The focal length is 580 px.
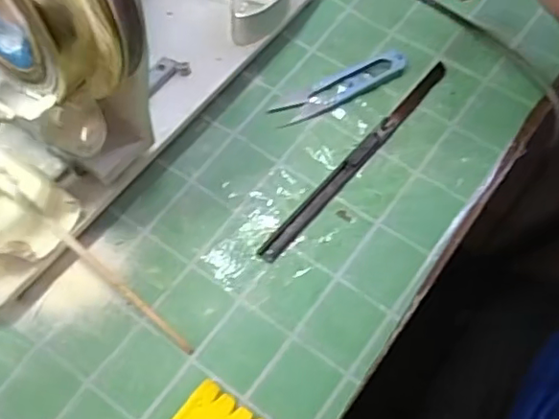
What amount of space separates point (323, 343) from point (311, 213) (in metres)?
0.09

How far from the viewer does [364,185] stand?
1.307ft

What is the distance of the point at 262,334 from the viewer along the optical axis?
1.116 ft

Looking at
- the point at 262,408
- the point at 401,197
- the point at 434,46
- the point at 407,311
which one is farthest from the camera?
the point at 434,46

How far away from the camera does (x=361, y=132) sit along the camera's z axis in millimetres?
420

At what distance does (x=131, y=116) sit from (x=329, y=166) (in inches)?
5.41

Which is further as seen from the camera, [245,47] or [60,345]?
[245,47]

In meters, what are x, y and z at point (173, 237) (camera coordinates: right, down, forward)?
(-0.069, 0.019, 0.368)

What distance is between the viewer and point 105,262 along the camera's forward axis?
35.4 cm

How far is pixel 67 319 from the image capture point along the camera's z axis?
1.087 feet

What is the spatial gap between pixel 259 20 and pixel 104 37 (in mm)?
188

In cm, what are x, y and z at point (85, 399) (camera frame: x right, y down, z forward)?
(-11.0, 10.8, 30.7)

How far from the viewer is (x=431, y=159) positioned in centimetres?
41.3

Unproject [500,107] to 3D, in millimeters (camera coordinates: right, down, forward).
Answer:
(150, -67, 441)

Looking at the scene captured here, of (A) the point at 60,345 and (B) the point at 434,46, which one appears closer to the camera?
(A) the point at 60,345

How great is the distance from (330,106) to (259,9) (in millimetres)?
81

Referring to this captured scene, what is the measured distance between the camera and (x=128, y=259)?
1.169 ft

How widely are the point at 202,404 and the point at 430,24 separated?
324mm

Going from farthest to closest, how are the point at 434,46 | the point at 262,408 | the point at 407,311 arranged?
1. the point at 434,46
2. the point at 407,311
3. the point at 262,408

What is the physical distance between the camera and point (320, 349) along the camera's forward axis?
0.34 m

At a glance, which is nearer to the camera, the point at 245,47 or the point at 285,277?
the point at 285,277

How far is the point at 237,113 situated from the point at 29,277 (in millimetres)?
185

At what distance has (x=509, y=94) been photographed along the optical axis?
1.468 feet
